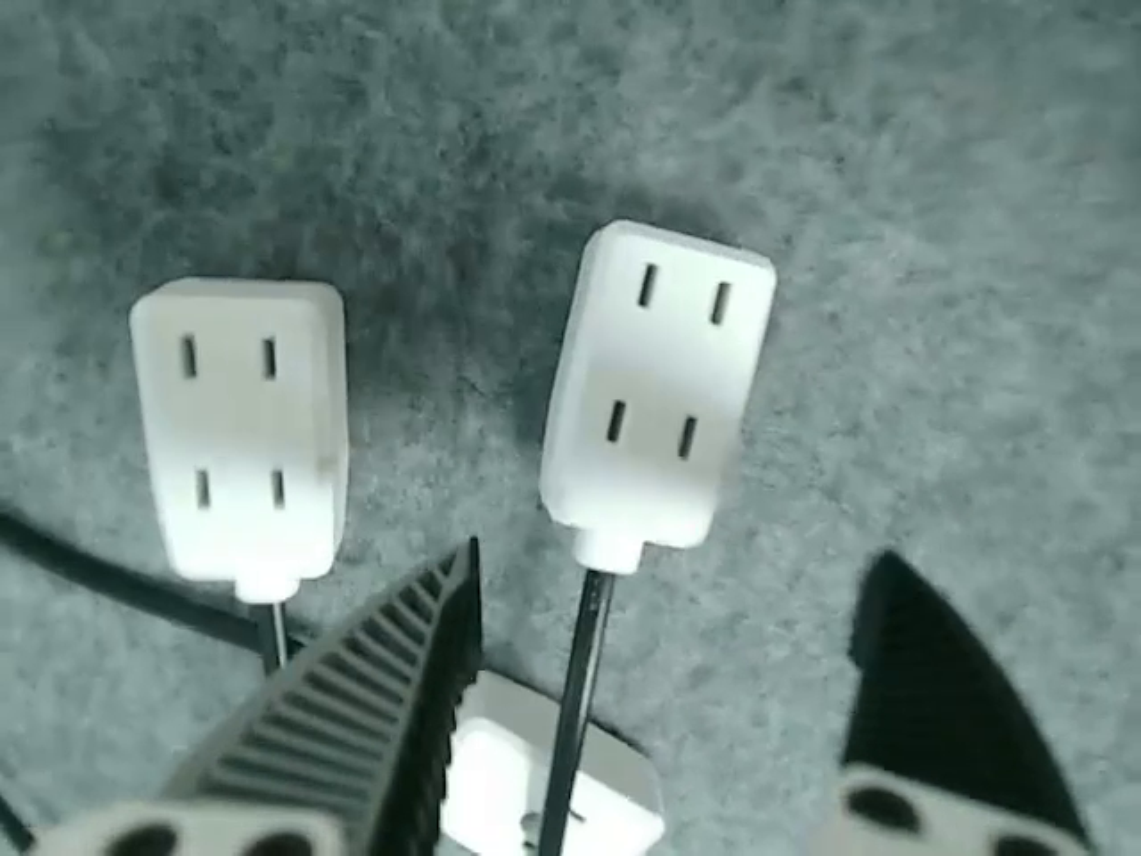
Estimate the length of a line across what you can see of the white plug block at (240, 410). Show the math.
True size ~ 5.7 cm
Edge pixels: (235, 280), (248, 601)
Size in pixels = sqrt((248 - 235)**2 + (601 - 280)**2) = 321 px
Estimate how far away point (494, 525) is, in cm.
16.2
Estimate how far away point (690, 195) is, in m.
0.142
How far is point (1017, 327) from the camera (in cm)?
15.5
